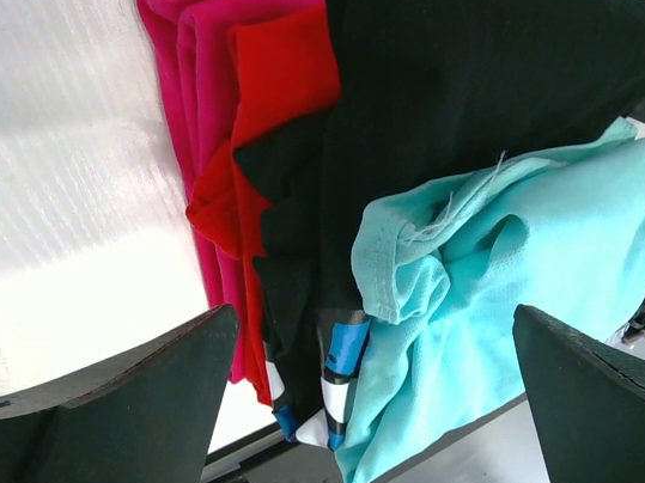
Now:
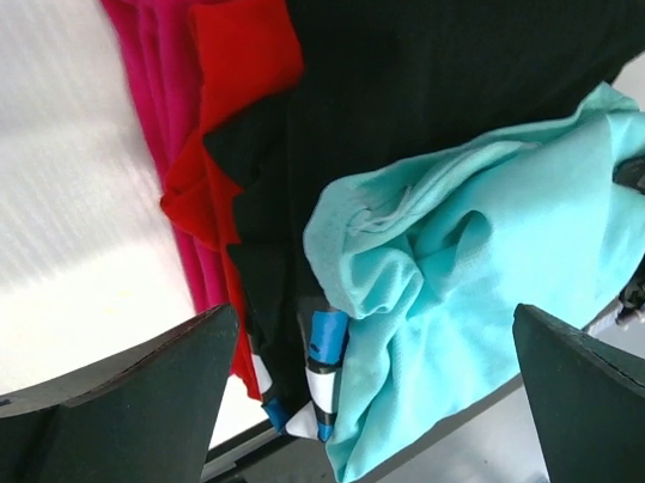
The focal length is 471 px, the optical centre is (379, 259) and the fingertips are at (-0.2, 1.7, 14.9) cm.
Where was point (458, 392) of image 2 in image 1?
[469, 402]
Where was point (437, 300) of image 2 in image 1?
[463, 304]
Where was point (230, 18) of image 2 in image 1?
[269, 39]
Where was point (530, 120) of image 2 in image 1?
[555, 145]
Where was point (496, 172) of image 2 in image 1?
[530, 183]
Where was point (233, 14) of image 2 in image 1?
[272, 35]
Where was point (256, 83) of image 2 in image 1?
[292, 103]
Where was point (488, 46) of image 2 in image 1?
[521, 76]
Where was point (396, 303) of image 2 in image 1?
[427, 307]
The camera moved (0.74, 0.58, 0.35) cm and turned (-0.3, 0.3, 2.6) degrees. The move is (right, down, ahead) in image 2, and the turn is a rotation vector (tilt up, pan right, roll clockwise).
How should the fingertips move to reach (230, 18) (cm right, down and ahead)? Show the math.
Match in image 1: (269, 39)
Lens distortion: small
With the camera's turn undone = (269, 39) rotated by (0.3, -0.3, -2.6) degrees = (256, 41)
Shift in x = 256 - 230 = 26 px
Pixels from centre = 256 - 379 = -123 px
Depth = (focal length × move right - pixels from centre × move ahead) / shift = (471 × 0.74 - (-123) × 0.35) / 26 = (348.54 - (-43.05)) / 26 = 391.59 / 26 = 15.1 cm
Right of the camera = (x - centre x) × depth / focal length = (230 - 379) × 15.1 / 471 = -4.8 cm
Down from the camera = (y - centre y) × depth / focal length = (18 - 259) × 15.1 / 471 = -7.7 cm
From the fingertips = (right, down, depth) - fingertips = (-4.8, -7.7, 15.1) - (-0.2, 1.7, 14.9) = (-4.6, -9.4, 0.2) cm
Is that point where the fingertips would close? no
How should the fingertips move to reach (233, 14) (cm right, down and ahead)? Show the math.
Match in image 1: (272, 35)
Lens distortion: small
With the camera's turn undone = (272, 35) rotated by (0.3, -0.3, -2.6) degrees = (259, 37)
Shift in x = 259 - 233 = 26 px
Pixels from centre = 259 - 379 = -120 px
Depth = (focal length × move right - pixels from centre × move ahead) / shift = (471 × 0.74 - (-120) × 0.35) / 26 = (348.54 - (-42)) / 26 = 390.54 / 26 = 15.0 cm
Right of the camera = (x - centre x) × depth / focal length = (233 - 379) × 15.0 / 471 = -4.6 cm
Down from the camera = (y - centre y) × depth / focal length = (14 - 259) × 15.0 / 471 = -7.8 cm
From the fingertips = (right, down, depth) - fingertips = (-4.6, -7.8, 15.0) - (-0.2, 1.7, 14.9) = (-4.4, -9.5, 0.1) cm
Is that point where the fingertips would close? no
